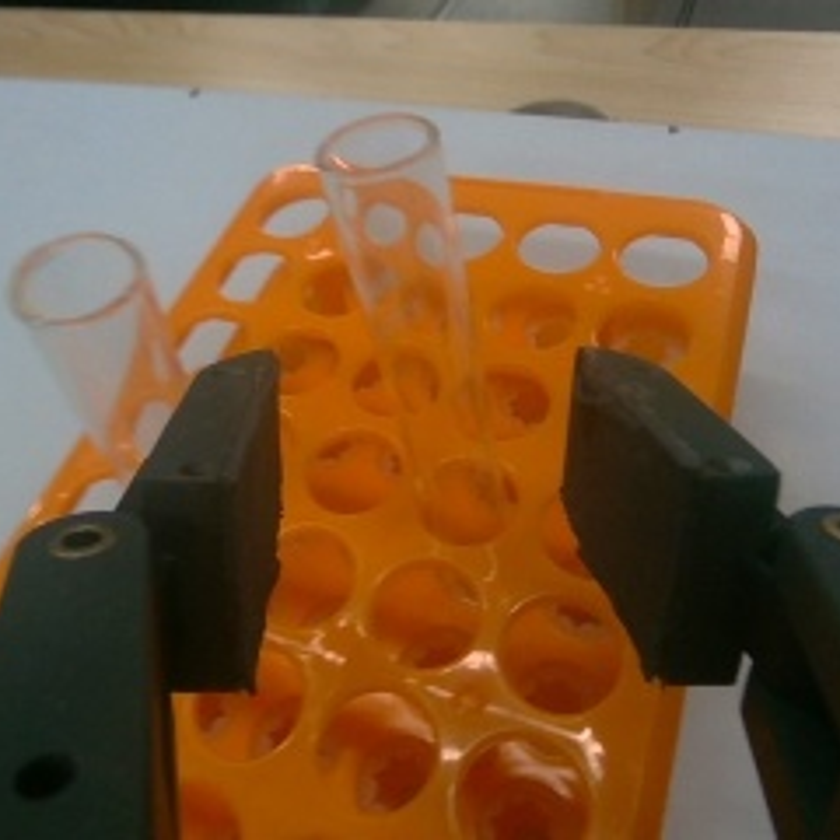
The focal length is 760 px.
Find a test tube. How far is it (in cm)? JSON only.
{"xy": [54, 288], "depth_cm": 9.0}
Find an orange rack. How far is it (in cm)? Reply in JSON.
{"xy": [456, 715], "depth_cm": 11.6}
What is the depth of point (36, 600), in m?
0.065
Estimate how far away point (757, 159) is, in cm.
24.7
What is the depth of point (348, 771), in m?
0.115
